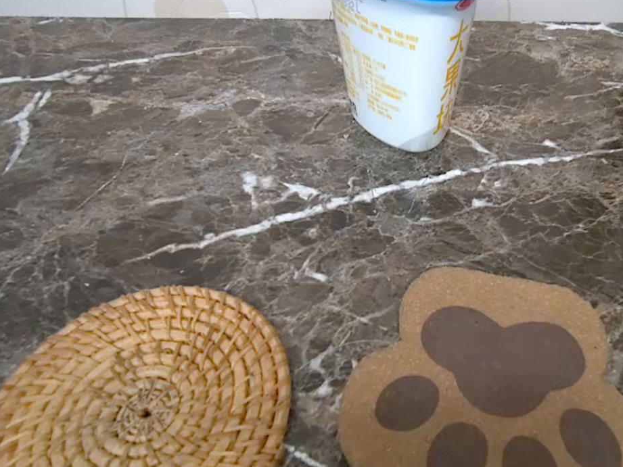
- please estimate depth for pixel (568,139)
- About 25.9 cm
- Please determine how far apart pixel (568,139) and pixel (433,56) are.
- About 11.4 cm
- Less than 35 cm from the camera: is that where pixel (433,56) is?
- Yes
